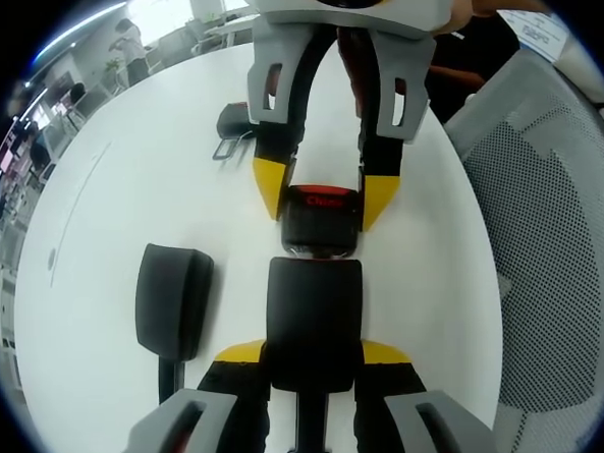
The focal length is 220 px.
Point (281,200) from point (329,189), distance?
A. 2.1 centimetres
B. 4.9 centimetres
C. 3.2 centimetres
C
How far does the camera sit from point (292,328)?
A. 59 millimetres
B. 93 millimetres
B
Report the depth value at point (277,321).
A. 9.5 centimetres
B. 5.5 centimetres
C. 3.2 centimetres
A
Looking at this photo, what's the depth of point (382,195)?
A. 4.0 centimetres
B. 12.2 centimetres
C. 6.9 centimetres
B
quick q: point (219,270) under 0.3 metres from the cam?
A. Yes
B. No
A
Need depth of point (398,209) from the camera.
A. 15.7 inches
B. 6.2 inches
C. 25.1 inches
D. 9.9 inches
B
